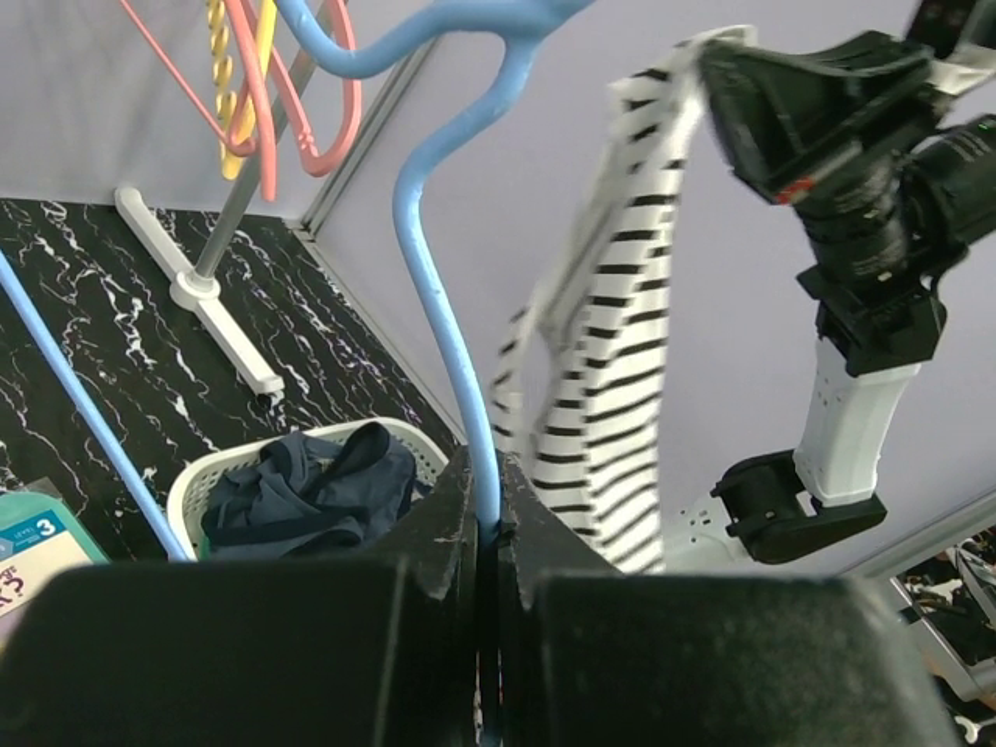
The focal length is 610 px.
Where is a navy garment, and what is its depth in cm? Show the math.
Pixel: (316, 497)
Endpoints: (209, 504), (415, 481)
Size in pixels = sqrt((415 - 209)^2 + (504 - 481)^2) = 207 px
Physical size: about 20.5 cm
Depth = focal length * physical size / size in pixels = 610 * 20.5 / 207 = 60.4 cm
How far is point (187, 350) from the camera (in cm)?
75.2
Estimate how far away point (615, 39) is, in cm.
85.1
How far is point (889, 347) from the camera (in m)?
0.429
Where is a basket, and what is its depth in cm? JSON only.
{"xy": [189, 494], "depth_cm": 54.6}
